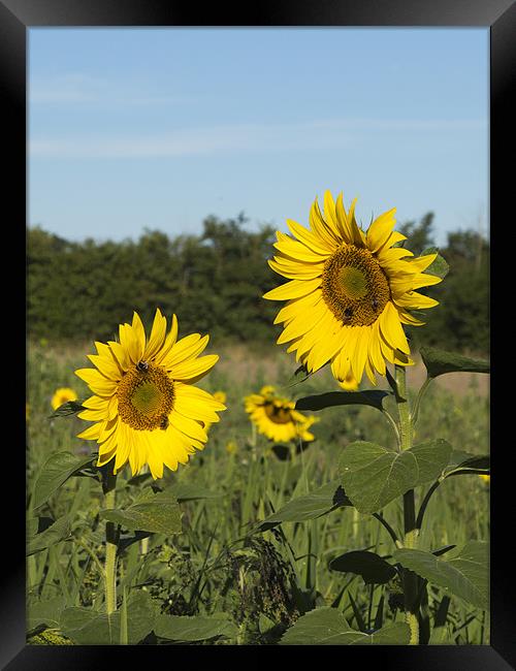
Prompt: Tell me the width of the sunflower center disc at column 354, row 286 in the real world.
Response: 9 centimeters

Prompt: I'd like to know the width of the sunflower at column 348, row 292.
Response: 20 centimeters

Prompt: Report the depth value at the sunflower center disc at column 354, row 286.
Response: 137 centimeters

